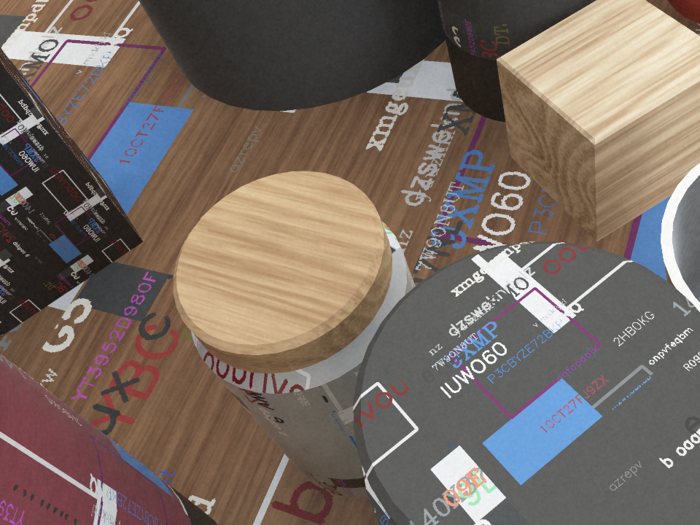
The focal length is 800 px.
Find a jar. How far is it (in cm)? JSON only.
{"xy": [293, 310], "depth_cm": 21.4}
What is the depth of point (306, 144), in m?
0.417
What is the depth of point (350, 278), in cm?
21.5
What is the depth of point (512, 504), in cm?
13.4
